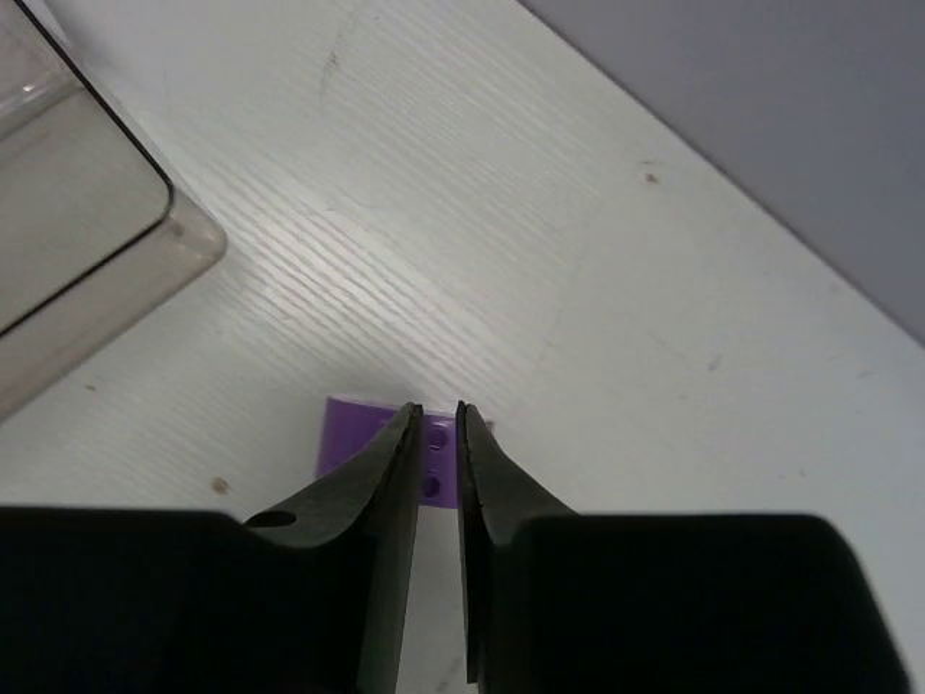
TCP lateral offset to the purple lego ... 34mm to the left
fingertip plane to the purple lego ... 30mm
